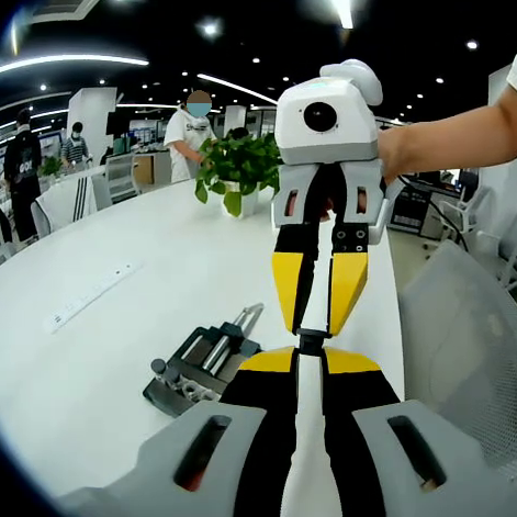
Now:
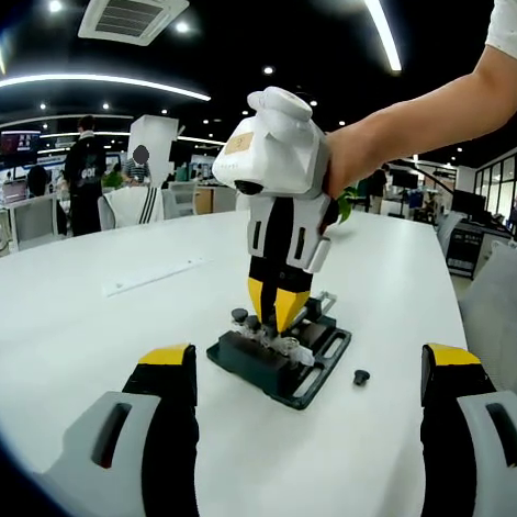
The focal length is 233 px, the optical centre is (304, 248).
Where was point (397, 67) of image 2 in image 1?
[349, 26]
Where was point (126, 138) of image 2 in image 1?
[65, 115]
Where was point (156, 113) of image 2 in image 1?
[94, 85]
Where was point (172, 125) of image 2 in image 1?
[111, 95]
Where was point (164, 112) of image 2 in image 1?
[102, 82]
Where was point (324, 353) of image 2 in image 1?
hidden
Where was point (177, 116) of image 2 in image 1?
[115, 85]
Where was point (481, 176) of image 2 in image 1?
hidden
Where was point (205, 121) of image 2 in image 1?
[144, 86]
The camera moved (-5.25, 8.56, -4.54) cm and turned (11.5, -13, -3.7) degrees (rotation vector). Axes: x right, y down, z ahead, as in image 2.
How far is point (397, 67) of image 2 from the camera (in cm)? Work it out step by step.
In image 1: (349, 26)
Lens distortion: too large to triangulate
Depth ≈ 207.1 cm
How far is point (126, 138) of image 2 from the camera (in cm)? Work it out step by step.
In image 1: (65, 115)
Lens distortion: too large to triangulate
Depth ≈ 444.8 cm
